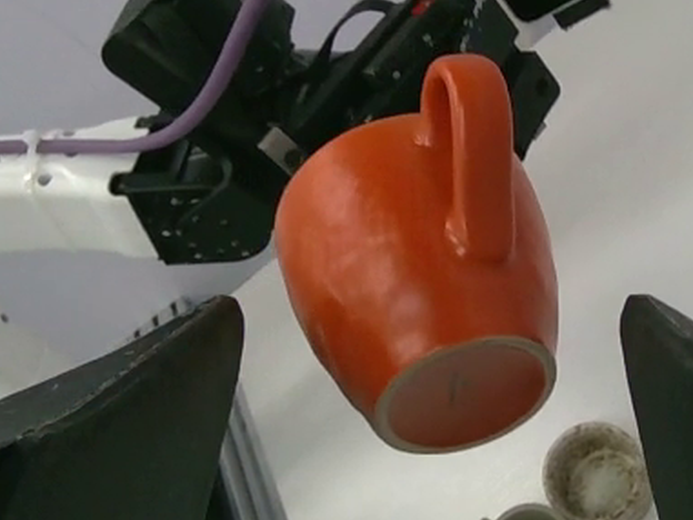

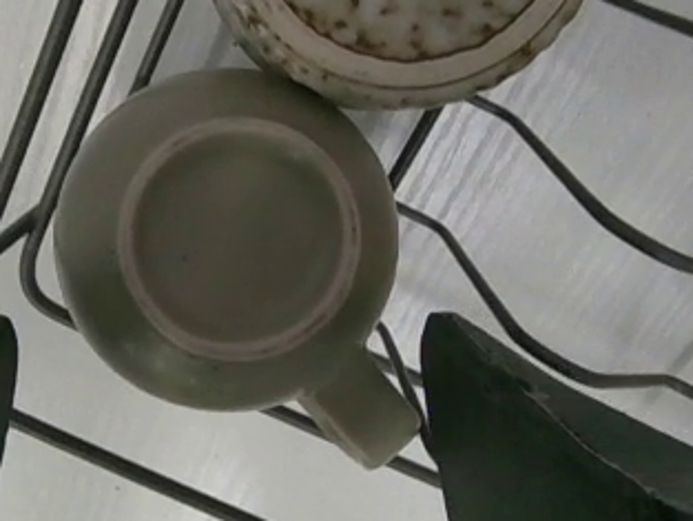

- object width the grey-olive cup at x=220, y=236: 6.0 centimetres
